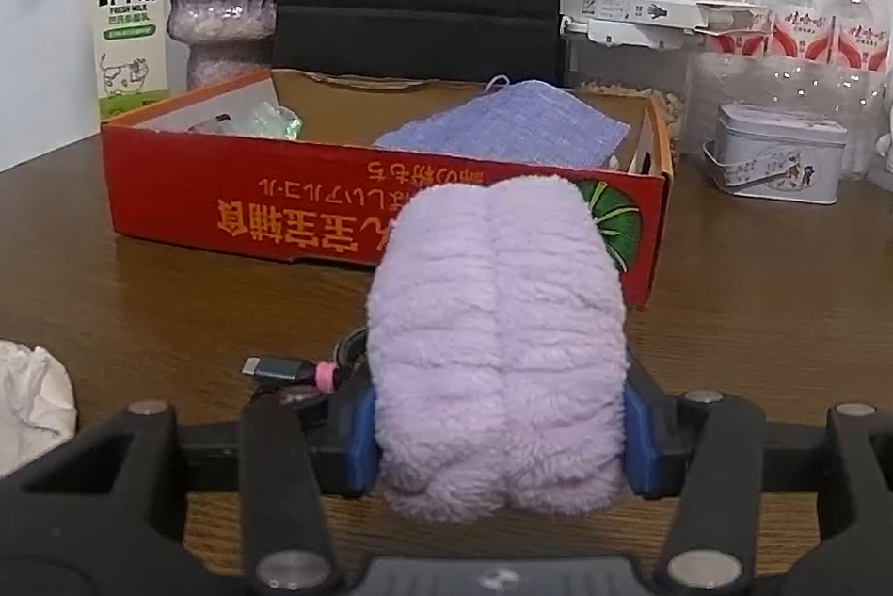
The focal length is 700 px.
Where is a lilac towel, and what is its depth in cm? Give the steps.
Pixel: (498, 342)
Edges: (369, 357), (624, 340)
Apparent span = √((624 - 369)² + (357 - 340)²) = 256 px
Real span ≈ 4.4 cm
Distance from the camera = focal length × real span / apparent span = 700 × 4.4 / 256 = 12.0 cm
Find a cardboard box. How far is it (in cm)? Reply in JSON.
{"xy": [314, 197], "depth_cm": 35.4}
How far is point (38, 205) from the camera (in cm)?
43.2
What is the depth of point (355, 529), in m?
0.186
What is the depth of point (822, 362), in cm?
29.9
